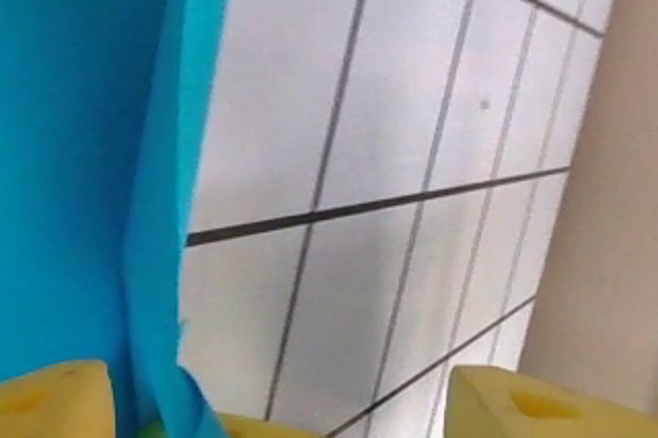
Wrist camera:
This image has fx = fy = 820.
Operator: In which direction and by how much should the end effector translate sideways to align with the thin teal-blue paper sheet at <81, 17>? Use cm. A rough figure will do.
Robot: For the thin teal-blue paper sheet at <81, 17>: 4 cm to the left.
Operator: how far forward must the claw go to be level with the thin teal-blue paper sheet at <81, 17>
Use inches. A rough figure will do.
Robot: Looks like 3 in.
